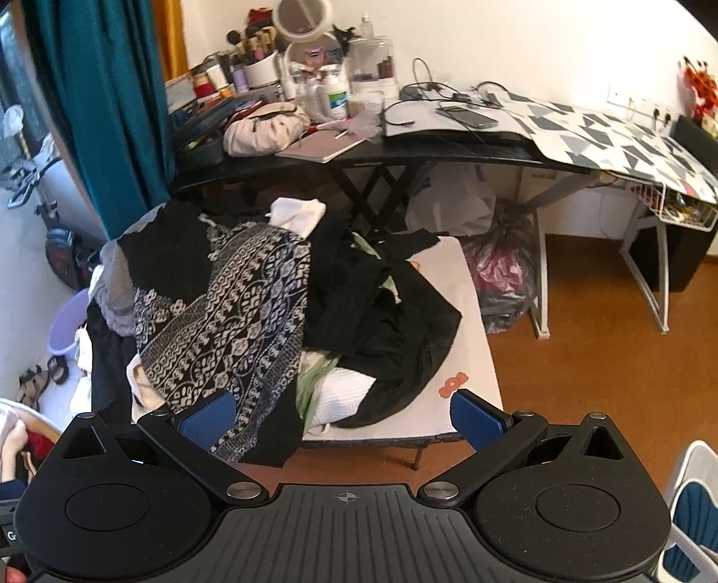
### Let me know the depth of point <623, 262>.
About 127.5 cm.

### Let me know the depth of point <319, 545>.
About 4.4 cm.

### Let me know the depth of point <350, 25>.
About 80.7 cm.

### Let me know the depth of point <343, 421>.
About 51.5 cm.

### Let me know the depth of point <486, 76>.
About 94.7 cm.

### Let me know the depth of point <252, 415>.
About 53.7 cm.

